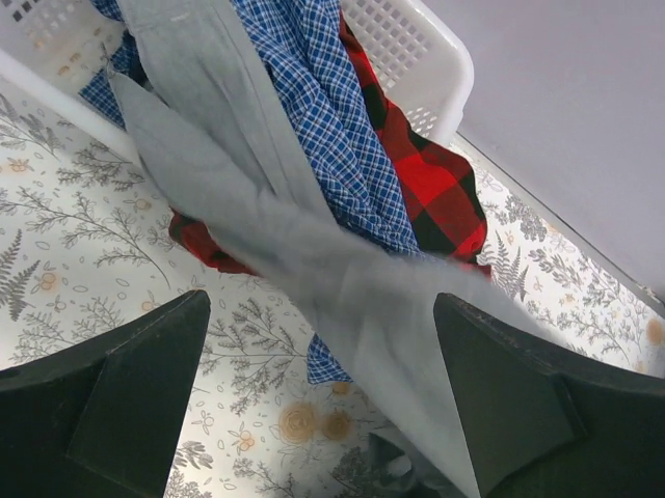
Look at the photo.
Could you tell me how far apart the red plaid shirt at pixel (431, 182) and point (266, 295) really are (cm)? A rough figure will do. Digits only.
19
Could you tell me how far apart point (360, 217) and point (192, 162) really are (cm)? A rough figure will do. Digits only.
10
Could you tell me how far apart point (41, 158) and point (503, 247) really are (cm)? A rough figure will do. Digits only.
50
